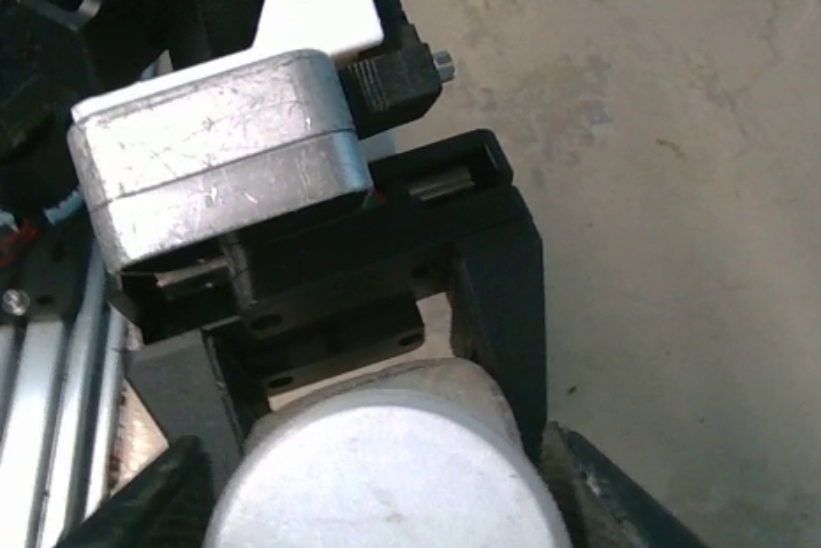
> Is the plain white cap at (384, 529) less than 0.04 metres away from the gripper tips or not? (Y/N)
Y.
